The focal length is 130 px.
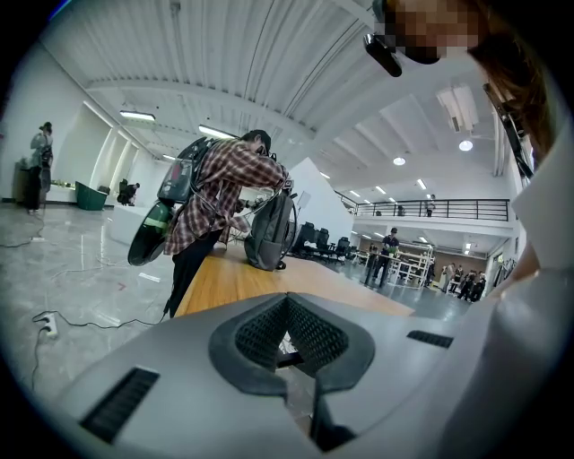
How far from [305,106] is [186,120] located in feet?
9.35

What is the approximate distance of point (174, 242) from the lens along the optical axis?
519 millimetres

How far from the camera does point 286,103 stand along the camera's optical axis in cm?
174.7

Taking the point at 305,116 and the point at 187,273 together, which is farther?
the point at 305,116

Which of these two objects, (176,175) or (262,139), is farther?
(262,139)

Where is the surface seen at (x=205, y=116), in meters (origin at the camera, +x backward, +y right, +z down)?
(-2.181, -1.773, -2.456)

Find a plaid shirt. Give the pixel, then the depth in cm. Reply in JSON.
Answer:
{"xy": [224, 194], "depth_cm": 62.9}

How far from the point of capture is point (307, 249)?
3.87 m

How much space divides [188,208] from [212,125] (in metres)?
3.32

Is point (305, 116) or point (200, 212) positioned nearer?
point (200, 212)

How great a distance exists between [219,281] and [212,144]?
0.65 meters

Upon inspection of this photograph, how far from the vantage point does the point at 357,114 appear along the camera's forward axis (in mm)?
1393

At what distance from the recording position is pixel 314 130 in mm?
2251

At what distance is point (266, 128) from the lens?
244.7cm

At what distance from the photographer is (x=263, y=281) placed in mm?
539

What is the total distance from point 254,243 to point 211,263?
0.815ft

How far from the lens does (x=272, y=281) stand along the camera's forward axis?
57.6 cm

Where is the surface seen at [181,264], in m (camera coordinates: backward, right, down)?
(-0.553, -0.515, 0.178)
